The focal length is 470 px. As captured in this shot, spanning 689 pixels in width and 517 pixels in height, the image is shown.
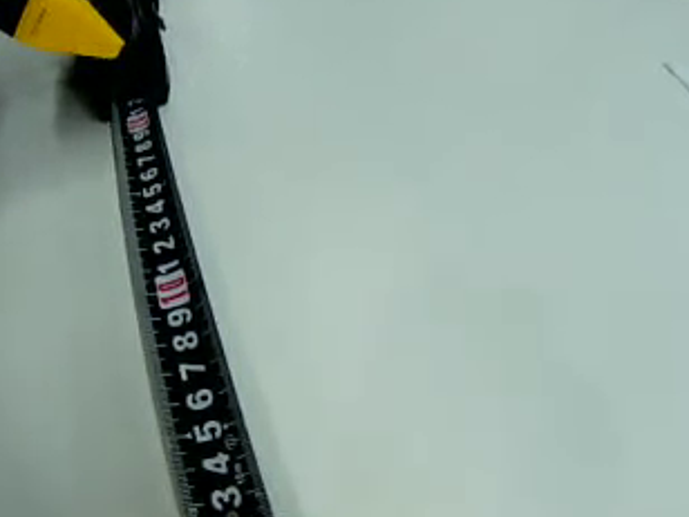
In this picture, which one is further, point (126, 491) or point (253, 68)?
point (253, 68)

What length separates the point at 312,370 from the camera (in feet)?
0.487

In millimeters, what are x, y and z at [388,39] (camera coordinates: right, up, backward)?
(31, 136, -270)

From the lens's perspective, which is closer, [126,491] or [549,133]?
[126,491]

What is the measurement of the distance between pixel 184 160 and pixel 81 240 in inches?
2.29

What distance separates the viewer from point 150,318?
143 millimetres

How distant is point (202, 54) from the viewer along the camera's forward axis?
25.5 cm

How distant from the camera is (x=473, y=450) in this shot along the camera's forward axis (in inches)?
5.37

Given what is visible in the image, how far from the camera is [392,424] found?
14.0 centimetres

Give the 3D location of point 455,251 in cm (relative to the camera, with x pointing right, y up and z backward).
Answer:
(4.3, 0.3, -17.9)

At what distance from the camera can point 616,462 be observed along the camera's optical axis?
136 mm

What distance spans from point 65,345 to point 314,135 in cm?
13.9

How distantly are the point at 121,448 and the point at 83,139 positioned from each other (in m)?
0.161

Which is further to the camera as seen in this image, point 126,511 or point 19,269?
point 19,269

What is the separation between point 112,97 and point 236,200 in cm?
9.6

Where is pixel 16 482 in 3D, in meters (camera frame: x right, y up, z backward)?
(-0.108, -0.072, -0.116)

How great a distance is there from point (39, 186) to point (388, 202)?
0.532ft

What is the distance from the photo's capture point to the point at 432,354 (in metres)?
0.154

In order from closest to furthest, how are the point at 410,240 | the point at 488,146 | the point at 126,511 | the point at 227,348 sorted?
the point at 126,511, the point at 227,348, the point at 410,240, the point at 488,146

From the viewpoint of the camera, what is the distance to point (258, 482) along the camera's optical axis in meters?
0.109

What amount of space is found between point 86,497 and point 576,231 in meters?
0.216

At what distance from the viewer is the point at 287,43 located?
262 millimetres

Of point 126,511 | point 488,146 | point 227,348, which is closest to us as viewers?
point 126,511
